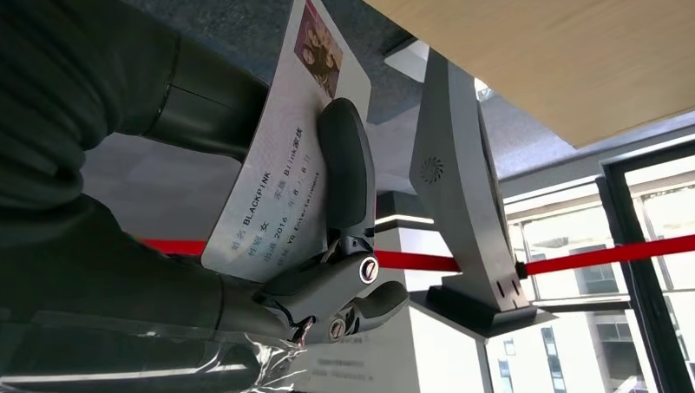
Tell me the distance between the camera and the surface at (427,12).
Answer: Roughly 0.7 feet.
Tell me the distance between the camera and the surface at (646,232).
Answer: Roughly 9.1 feet.
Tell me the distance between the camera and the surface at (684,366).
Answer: Roughly 8.4 feet.
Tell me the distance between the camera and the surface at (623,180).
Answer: Roughly 9.4 feet.
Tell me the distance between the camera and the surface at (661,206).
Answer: Roughly 9.0 feet.
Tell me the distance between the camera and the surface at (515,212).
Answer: Roughly 11.5 feet.
